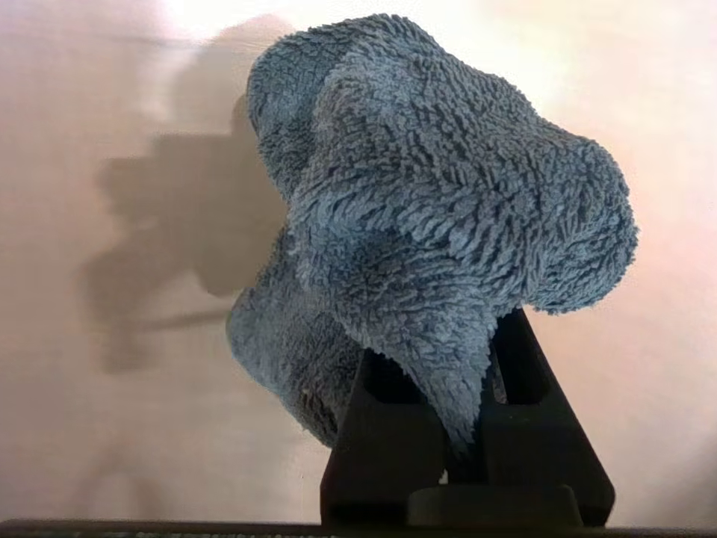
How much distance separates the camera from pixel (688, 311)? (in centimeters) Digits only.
36.1
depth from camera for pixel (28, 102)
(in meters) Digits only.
0.199
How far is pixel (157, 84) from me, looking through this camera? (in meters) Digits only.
0.208
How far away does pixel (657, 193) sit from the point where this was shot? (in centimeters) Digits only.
30.5
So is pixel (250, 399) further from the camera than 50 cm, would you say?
No
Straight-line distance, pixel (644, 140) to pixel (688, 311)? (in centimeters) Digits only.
16.2
